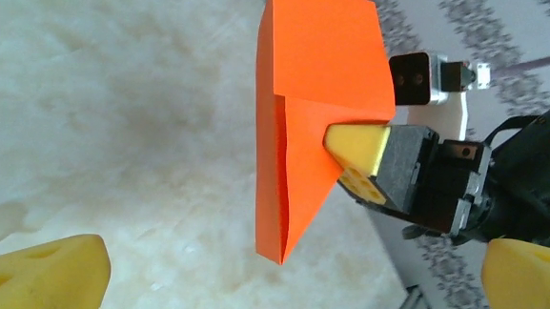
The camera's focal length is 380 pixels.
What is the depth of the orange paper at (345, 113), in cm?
26.7
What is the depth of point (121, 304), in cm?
29.3
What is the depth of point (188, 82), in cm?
49.9
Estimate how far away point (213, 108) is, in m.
0.517
